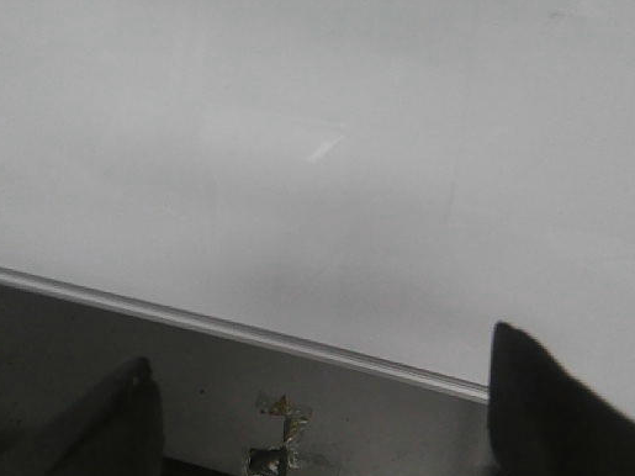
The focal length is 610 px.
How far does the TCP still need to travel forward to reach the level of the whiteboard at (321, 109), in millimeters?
about 195 mm
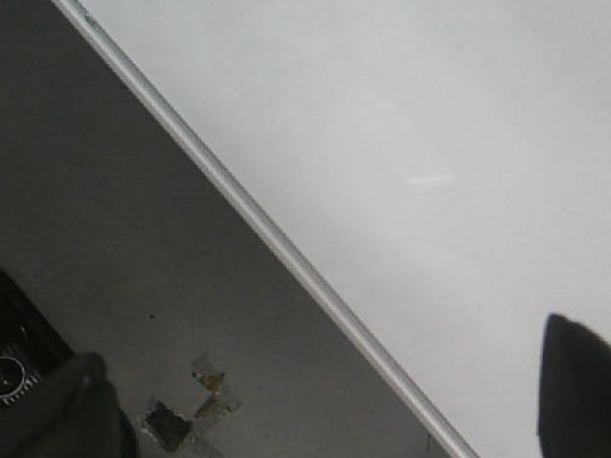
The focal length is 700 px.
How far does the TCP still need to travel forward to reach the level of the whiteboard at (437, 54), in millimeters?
about 257 mm
